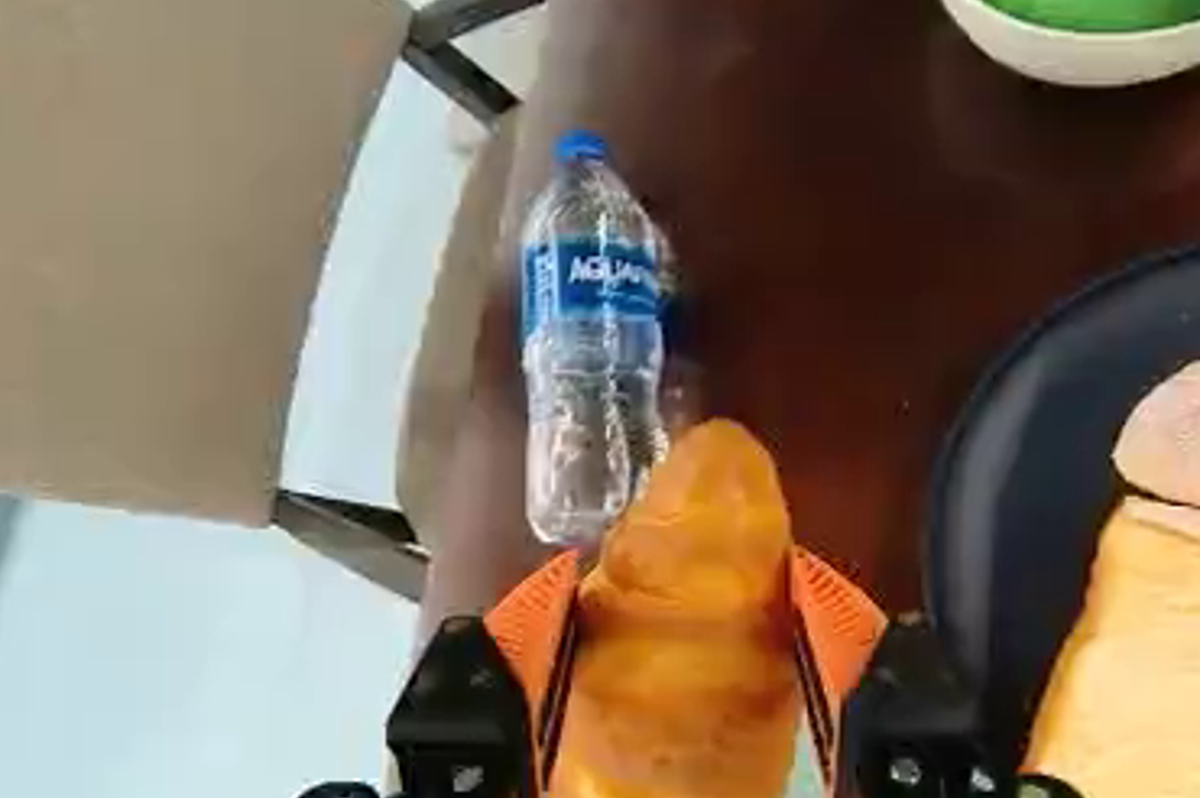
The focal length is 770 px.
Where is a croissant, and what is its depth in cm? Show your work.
Pixel: (676, 744)
Edges: (574, 677), (795, 712)
Span in the image = √((795 - 574)² + (712 - 677)²) = 224 px
Real span ≈ 4.7 cm
Depth = focal length · real span / span in the image = 770 · 4.7 / 224 = 16.2 cm
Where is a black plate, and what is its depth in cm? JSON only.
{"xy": [1023, 484], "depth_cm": 31.2}
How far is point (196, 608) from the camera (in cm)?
137.8
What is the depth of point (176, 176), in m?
0.58
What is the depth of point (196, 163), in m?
0.59
